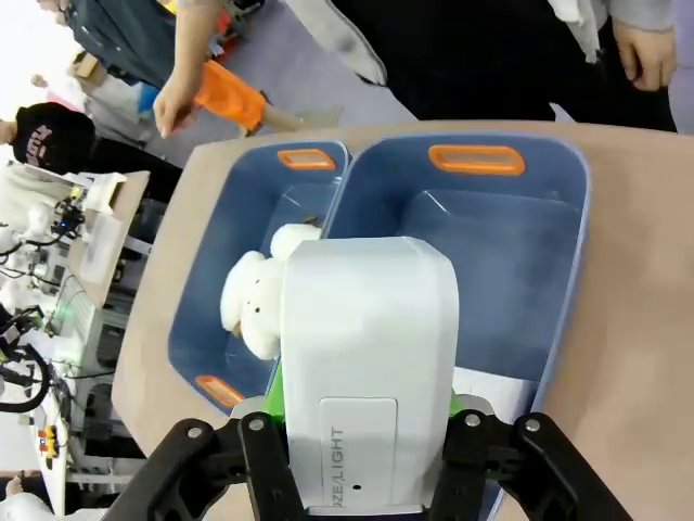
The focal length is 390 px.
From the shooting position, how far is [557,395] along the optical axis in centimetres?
25.9

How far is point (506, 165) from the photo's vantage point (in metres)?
0.283

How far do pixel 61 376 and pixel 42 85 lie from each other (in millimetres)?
3637

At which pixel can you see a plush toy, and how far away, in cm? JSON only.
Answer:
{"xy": [251, 305], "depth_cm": 35.1}

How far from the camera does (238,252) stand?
0.493 m

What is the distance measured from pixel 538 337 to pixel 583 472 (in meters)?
0.220

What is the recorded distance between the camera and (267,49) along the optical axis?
287.6cm

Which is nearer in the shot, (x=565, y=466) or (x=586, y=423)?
(x=565, y=466)

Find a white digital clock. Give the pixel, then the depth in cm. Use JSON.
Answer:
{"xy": [370, 369], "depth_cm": 9.2}

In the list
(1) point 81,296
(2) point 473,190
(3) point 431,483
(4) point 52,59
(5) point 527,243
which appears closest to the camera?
(3) point 431,483

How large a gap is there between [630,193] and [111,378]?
1938 millimetres

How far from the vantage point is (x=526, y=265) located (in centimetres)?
30.1

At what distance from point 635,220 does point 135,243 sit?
73.25 inches

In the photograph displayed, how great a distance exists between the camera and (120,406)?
0.702 metres

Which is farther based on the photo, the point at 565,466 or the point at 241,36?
the point at 241,36

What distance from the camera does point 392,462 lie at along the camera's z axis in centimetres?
9.7

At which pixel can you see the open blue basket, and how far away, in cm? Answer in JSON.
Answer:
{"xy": [563, 217], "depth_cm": 28.9}

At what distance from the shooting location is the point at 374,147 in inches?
12.98

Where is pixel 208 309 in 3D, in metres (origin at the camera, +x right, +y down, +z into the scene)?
(-0.175, 0.053, 0.475)

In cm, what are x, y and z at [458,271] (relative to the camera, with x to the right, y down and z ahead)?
(9.7, 0.4, 33.8)

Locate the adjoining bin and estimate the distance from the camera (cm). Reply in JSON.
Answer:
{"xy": [217, 292], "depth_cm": 48.0}
